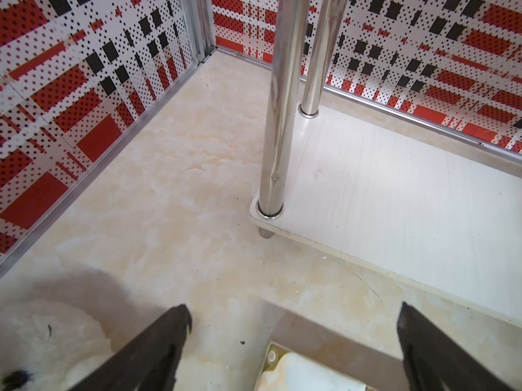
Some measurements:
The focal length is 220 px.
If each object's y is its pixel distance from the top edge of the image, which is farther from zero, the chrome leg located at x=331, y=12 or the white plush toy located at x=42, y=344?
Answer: The white plush toy.
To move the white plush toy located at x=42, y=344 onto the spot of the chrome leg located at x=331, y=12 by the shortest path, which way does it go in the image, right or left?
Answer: Right.
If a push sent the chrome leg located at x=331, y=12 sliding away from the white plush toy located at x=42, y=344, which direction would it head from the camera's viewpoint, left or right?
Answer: Right.
